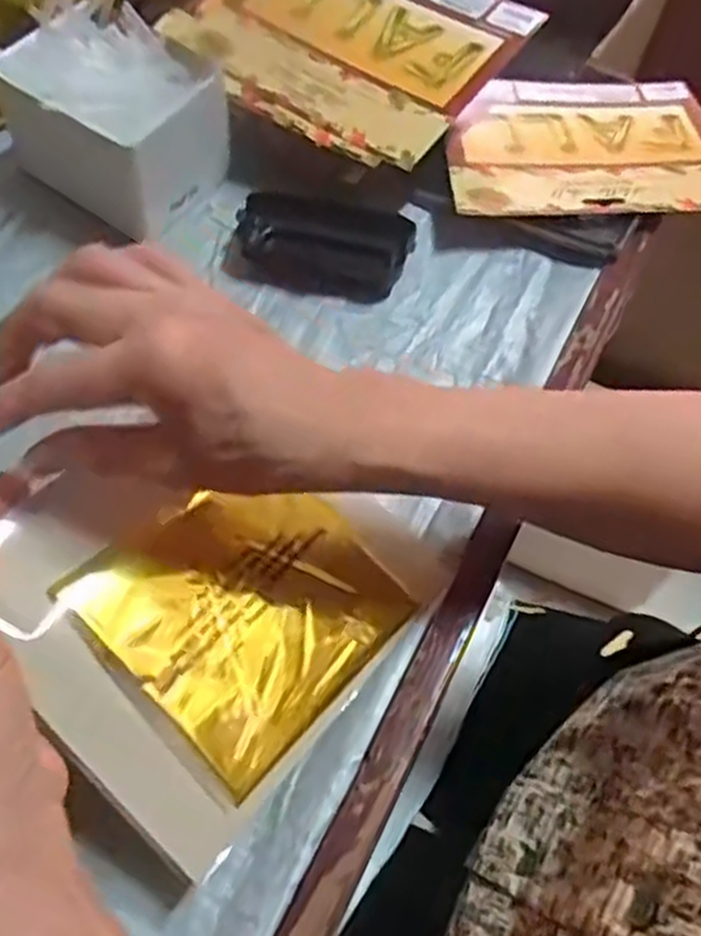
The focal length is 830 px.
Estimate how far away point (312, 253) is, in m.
0.526
